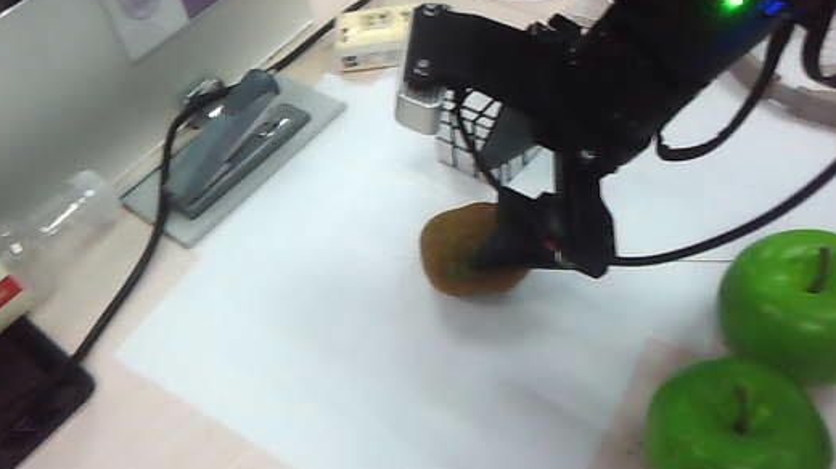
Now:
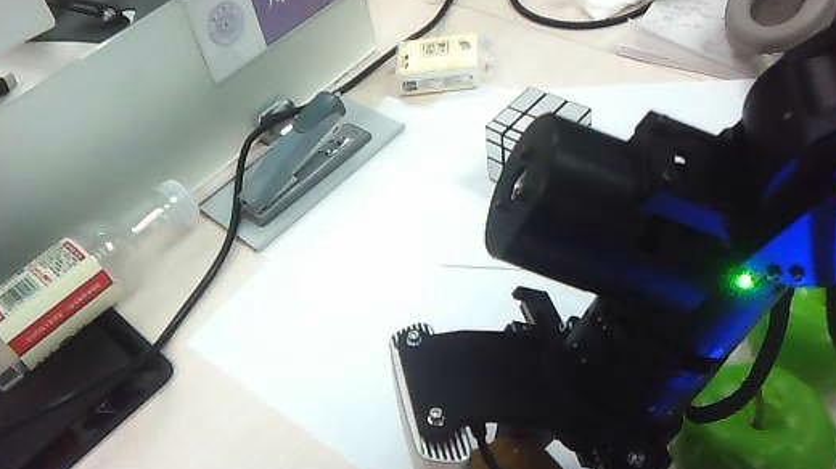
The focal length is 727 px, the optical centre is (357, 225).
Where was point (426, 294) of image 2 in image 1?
[374, 288]
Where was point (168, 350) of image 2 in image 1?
[88, 363]
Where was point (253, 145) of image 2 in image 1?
[180, 130]
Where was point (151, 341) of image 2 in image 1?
[69, 353]
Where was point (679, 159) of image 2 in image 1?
moved
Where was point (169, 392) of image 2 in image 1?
[92, 409]
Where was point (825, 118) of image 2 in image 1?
moved
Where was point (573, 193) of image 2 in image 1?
moved
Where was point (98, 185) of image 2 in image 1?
[2, 179]
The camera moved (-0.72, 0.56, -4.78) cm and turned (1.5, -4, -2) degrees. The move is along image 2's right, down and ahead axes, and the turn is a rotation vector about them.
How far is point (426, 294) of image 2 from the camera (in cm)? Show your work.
In image 1: (374, 288)
Lens distortion: small
Corrected for the turn = (374, 288) rotated by (-1.5, 4, 2) degrees = (422, 309)
Shift in y = 309 - 294 = 15 px
Pixels from centre = 309 - 225 = 84 px
Depth = (focal length * move down - pixels from centre * move ahead) / shift = (727 * 0.56 - 84 * (-4.78)) / 15 = (407.12 - (-401.52)) / 15 = 808.64 / 15 = 53.9 cm
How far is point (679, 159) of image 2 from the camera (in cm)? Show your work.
In image 1: it moved, so can't triangulate
Estimated depth: about 26.5 cm
